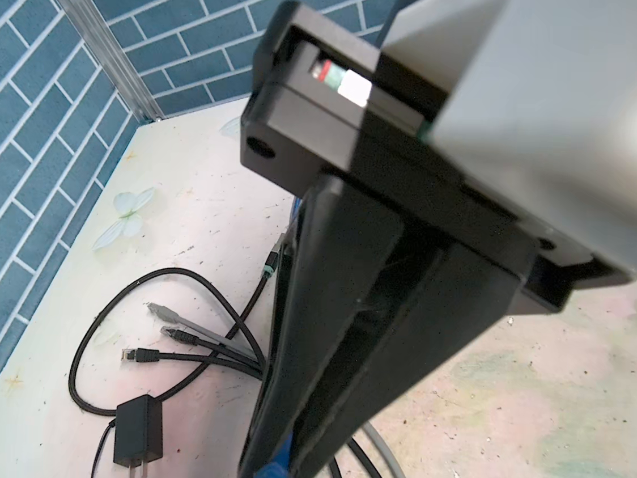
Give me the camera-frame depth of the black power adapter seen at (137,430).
about 0.289 meters
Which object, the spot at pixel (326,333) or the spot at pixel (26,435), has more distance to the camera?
the spot at pixel (26,435)
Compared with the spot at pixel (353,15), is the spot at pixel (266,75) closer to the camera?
yep
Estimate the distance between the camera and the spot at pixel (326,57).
about 0.096 meters
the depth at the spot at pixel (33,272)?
about 0.502 meters
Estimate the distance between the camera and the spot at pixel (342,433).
about 0.096 meters
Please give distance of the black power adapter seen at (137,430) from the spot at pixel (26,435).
about 0.176 meters
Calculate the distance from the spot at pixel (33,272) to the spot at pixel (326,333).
about 0.585 meters
